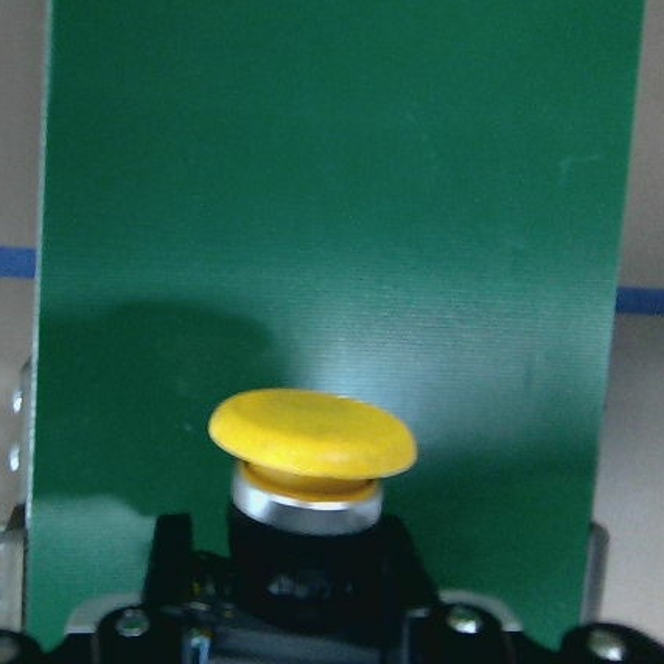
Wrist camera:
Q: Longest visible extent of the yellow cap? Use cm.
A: 4.1 centimetres
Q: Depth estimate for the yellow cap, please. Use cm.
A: 13.4 centimetres
